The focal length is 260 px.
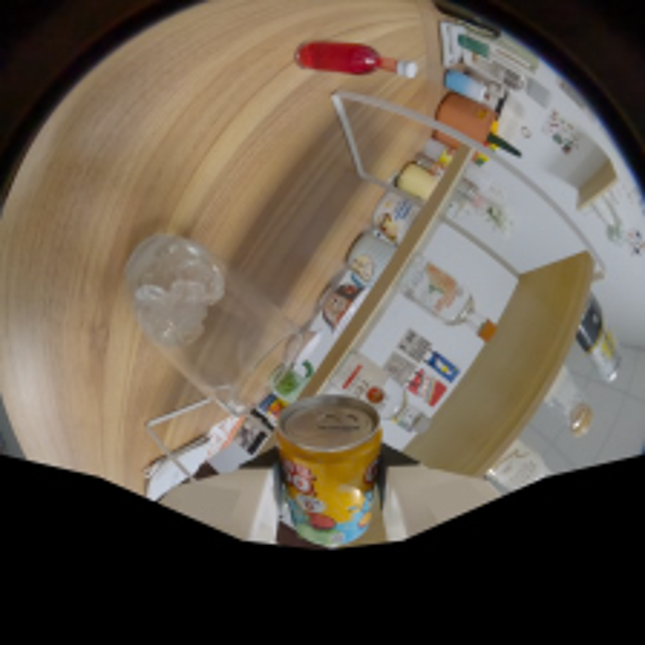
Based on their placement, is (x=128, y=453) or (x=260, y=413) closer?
(x=128, y=453)

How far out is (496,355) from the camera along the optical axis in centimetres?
26.8

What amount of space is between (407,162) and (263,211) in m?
0.493

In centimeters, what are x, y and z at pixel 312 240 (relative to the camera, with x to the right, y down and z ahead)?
(-1.7, -13.7, 39.5)

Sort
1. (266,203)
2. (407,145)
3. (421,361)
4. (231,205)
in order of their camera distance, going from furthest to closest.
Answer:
(421,361), (407,145), (266,203), (231,205)

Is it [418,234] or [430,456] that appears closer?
[418,234]

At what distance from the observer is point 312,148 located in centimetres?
23.6

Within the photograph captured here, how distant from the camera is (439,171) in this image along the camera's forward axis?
0.519 metres

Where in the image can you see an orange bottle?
(465, 116)

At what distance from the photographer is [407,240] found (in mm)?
171

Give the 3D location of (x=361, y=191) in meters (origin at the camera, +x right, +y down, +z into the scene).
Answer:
(0.073, -0.252, 0.427)

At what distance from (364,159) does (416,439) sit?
0.457 m

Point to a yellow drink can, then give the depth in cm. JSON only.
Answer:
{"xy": [329, 467], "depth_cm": 8.9}

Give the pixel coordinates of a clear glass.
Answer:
(174,289)

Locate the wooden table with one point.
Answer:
[174,131]

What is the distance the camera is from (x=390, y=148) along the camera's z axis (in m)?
0.392

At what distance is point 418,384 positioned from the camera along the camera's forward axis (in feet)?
6.221

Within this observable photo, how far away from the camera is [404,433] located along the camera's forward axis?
1.937m

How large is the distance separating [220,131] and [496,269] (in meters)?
2.177

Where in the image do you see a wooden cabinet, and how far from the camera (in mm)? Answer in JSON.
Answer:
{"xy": [525, 338], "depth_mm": 213}

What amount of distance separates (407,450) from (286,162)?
42.2 centimetres

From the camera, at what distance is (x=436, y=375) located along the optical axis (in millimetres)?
1857
